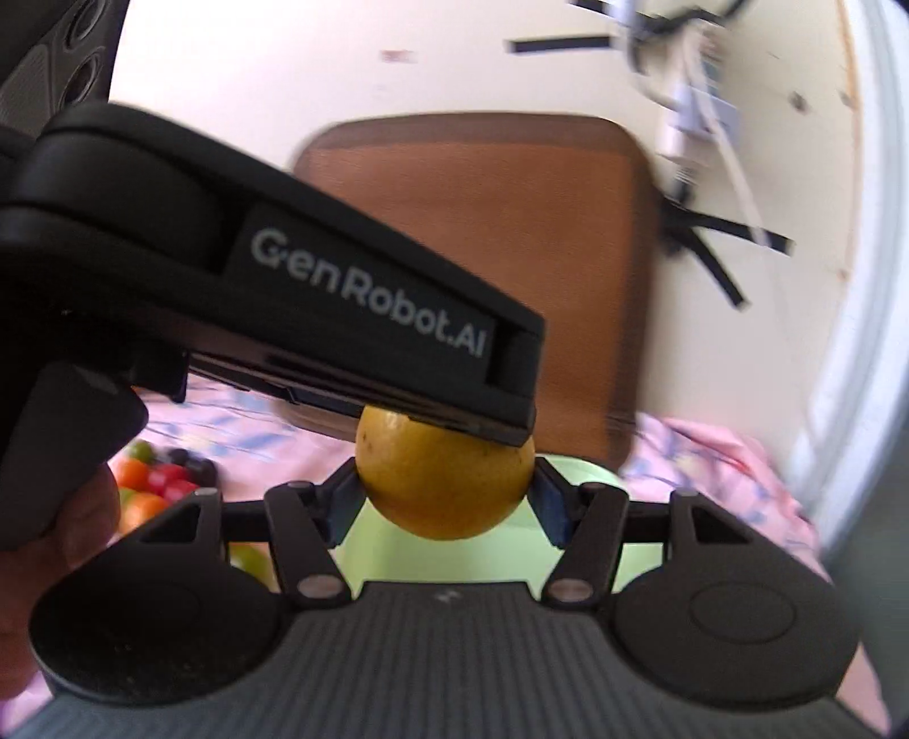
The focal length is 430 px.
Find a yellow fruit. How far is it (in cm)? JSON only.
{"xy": [440, 483], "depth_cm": 10.8}
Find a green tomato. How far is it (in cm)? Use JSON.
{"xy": [140, 450], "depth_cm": 25.6}
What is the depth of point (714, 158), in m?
0.324
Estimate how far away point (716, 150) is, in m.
0.312
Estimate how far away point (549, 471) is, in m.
0.117
